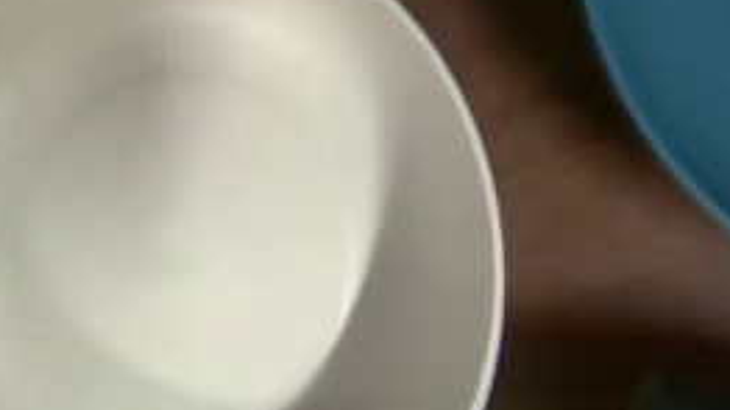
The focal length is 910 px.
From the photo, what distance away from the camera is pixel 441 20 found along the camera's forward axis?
0.271 metres

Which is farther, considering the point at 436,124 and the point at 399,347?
the point at 399,347

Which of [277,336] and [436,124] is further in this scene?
[277,336]

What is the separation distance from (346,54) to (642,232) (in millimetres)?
90

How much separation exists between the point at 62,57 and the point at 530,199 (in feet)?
0.490

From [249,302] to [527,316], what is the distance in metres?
0.078

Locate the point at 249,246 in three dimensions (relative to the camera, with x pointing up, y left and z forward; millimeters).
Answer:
(-13, 36, 278)

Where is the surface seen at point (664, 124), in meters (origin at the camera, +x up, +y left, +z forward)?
(0.020, -0.069, 0.234)

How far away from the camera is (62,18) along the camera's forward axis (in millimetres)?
272

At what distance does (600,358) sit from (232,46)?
5.28 inches

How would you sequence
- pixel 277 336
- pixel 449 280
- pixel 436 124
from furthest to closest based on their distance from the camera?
pixel 277 336, pixel 449 280, pixel 436 124

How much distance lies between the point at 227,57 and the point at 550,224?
0.104 meters

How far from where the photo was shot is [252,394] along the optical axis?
278 mm

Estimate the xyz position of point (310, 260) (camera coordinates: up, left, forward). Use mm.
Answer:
(-16, 17, 275)

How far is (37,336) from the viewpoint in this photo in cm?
28.9

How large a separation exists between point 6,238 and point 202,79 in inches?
3.39

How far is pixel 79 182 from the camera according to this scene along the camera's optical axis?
0.287 m

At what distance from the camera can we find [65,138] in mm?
288

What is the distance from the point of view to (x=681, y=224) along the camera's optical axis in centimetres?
26.1

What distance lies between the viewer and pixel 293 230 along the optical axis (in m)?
0.276

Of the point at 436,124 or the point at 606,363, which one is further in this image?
the point at 606,363

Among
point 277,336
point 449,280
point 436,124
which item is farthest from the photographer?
point 277,336

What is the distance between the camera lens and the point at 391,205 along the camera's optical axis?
0.267 metres
